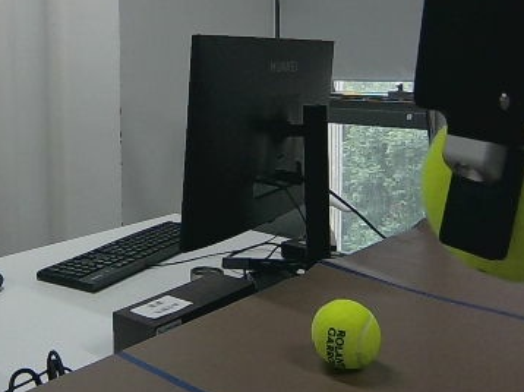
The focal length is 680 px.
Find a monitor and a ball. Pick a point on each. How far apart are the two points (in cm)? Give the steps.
Monitor: pixel (255, 167), depth ≈ 112.1 cm
Ball: pixel (347, 332), depth ≈ 67.1 cm
Difference in the image plane ≈ 12.9 cm
Depth difference = 112.1 - 67.1 = 45.0 cm
Straight-line distance = √(difference in the image plane² + depth difference²) = √(12.9² + 45.0²) = 46.8 cm
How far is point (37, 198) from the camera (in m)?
2.53
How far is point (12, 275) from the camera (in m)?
1.29
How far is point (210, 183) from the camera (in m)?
1.02
